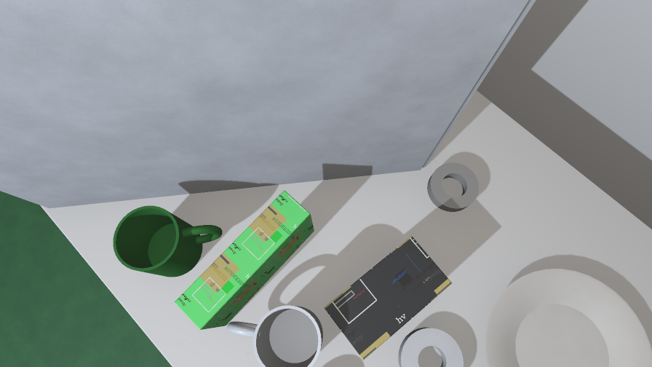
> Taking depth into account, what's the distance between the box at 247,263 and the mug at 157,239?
17.3 cm
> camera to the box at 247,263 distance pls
41.9 cm
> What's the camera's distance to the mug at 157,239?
52.7 cm
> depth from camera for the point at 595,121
67.1 cm
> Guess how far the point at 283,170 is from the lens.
49.6 cm
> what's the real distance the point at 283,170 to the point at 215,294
16.4 cm
